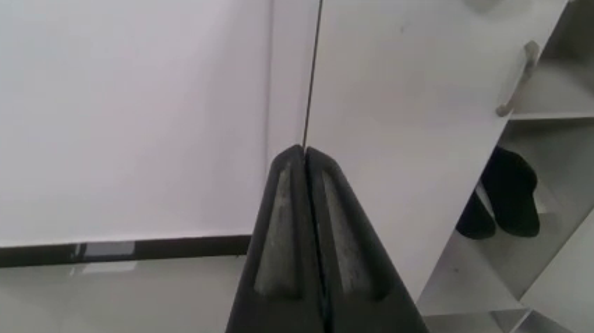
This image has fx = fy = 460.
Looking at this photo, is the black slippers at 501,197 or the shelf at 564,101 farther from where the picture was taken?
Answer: the black slippers
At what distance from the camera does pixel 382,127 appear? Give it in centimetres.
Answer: 52.0 centimetres
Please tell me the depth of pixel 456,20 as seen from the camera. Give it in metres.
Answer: 0.442 metres
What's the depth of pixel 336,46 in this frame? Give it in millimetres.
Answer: 440 millimetres
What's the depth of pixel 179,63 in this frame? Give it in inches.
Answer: 26.4 inches
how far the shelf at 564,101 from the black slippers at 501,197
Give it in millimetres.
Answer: 179 millimetres
